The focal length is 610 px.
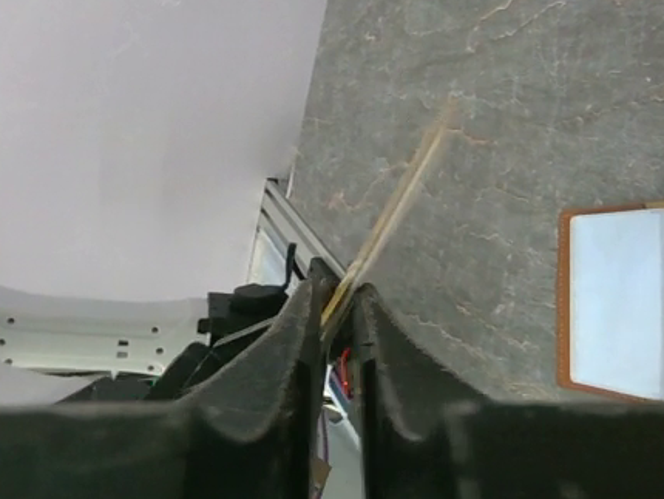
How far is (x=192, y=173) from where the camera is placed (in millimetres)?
807

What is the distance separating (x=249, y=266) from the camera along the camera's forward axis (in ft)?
2.953

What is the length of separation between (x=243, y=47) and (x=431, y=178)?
38.3cm

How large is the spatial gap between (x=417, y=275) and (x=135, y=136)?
0.437 m

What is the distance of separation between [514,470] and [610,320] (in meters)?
0.310

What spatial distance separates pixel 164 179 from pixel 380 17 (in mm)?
372

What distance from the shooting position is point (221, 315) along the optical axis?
514mm

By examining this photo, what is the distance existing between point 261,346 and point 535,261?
12.25 inches

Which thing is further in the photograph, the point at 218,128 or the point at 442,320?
the point at 218,128

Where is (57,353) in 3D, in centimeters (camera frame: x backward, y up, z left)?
(-48.7, -8.2, 21.8)

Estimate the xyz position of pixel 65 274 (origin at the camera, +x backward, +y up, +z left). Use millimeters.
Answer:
(-800, -32, 349)

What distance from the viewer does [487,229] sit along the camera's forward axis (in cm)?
42.6

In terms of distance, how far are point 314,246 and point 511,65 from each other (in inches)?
13.67

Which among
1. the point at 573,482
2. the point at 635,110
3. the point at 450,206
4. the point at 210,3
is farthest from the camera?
the point at 210,3

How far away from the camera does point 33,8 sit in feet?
2.148

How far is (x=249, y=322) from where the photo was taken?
528 mm

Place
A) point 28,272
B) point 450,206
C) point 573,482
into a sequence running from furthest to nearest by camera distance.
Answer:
1. point 28,272
2. point 450,206
3. point 573,482

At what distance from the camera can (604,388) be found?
0.322 metres

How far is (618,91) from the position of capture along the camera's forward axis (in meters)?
0.328

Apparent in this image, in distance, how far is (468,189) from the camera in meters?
0.445

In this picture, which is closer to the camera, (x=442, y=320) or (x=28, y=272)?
(x=442, y=320)

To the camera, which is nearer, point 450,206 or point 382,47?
point 450,206

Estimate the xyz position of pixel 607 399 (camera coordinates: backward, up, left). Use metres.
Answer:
(-0.329, -0.082, -0.151)
